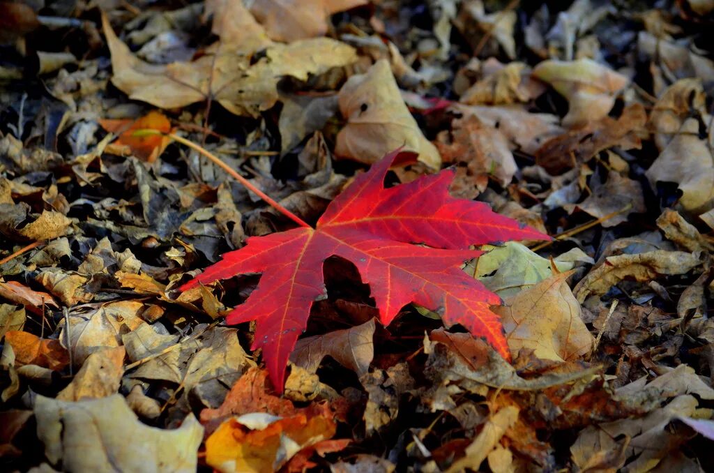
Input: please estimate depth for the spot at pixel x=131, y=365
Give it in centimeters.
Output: roughly 19.0 cm
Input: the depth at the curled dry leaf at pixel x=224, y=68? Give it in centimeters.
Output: roughly 27.2 cm
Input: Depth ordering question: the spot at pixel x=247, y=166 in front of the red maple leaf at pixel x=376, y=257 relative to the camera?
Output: no
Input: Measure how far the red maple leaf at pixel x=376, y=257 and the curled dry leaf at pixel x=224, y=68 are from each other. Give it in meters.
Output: roughly 0.115 m
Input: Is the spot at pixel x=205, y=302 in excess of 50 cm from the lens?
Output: no
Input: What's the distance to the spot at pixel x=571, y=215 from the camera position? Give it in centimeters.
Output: roughly 25.2 cm
